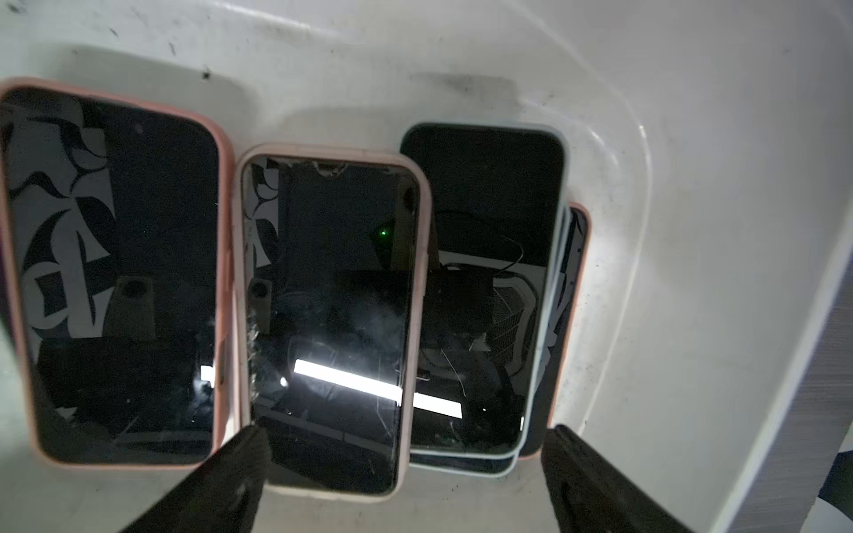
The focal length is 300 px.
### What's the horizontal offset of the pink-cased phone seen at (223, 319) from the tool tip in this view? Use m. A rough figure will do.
0.08 metres left.

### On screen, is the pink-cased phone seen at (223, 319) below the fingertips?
No.

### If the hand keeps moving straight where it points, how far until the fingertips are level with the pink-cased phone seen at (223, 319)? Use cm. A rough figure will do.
4 centimetres.

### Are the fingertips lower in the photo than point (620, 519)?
No.

